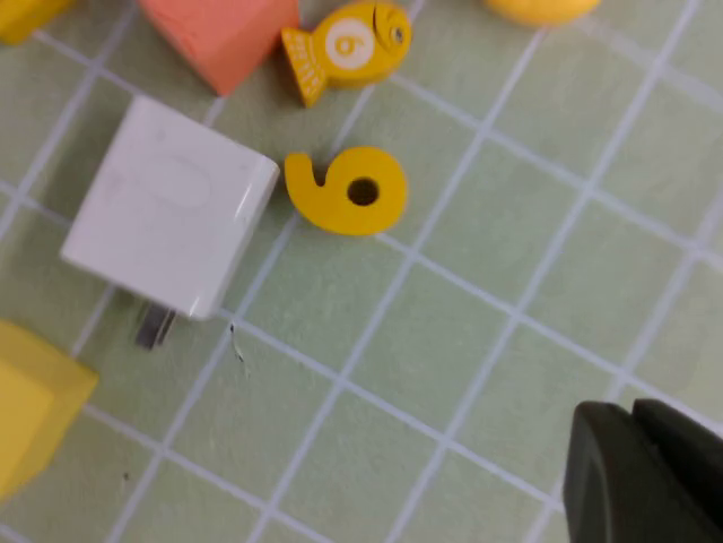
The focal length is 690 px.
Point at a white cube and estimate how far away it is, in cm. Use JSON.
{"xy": [171, 221], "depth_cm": 19.8}
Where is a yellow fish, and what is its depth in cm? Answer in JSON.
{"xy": [345, 46], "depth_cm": 21.8}
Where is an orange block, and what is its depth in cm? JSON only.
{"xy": [220, 34], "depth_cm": 19.9}
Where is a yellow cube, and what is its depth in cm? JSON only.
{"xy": [28, 401], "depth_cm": 19.1}
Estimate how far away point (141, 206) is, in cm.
19.8
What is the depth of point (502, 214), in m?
0.233
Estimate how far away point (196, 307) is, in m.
0.197
